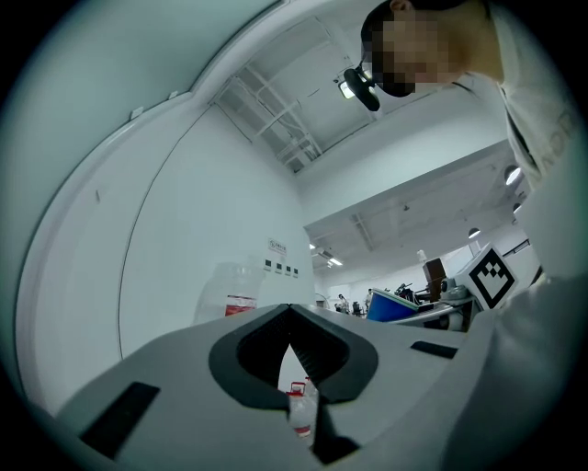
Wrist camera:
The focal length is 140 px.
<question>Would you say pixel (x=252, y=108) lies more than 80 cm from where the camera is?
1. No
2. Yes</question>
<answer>2. Yes</answer>
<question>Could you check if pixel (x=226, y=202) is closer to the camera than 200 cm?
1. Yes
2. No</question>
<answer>1. Yes</answer>
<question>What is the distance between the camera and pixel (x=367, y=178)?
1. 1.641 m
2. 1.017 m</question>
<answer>1. 1.641 m</answer>
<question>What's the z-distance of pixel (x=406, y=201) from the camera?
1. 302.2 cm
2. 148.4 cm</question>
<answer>1. 302.2 cm</answer>
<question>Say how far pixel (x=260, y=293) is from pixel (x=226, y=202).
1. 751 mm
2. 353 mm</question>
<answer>1. 751 mm</answer>
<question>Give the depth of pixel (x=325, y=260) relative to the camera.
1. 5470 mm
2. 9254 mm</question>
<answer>1. 5470 mm</answer>
